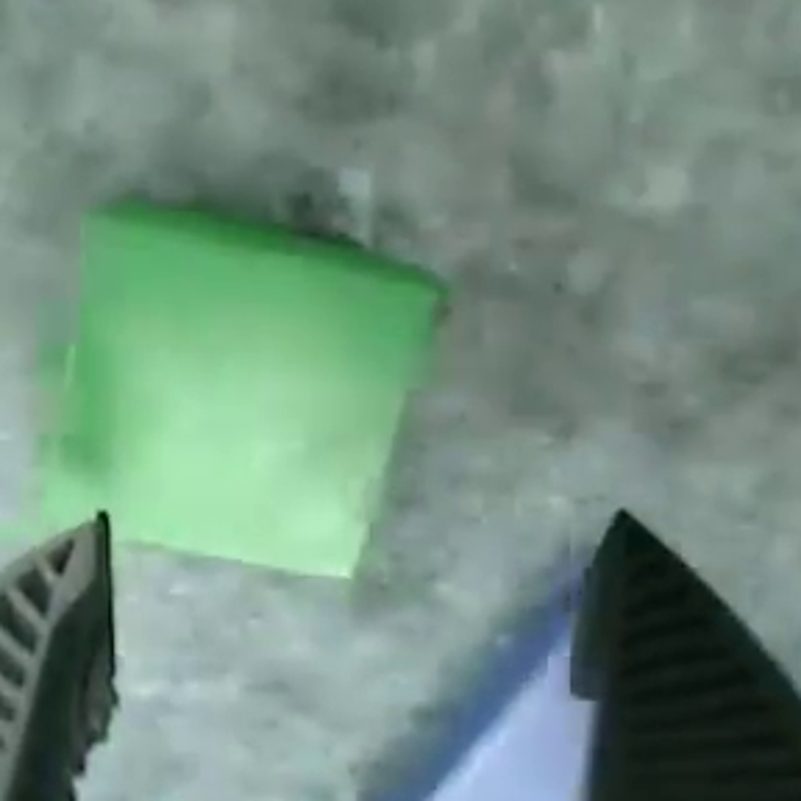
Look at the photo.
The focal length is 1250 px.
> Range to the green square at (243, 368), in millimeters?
Estimated at 127 millimeters.
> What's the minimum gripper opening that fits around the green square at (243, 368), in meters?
Around 0.035 meters, I'd say.
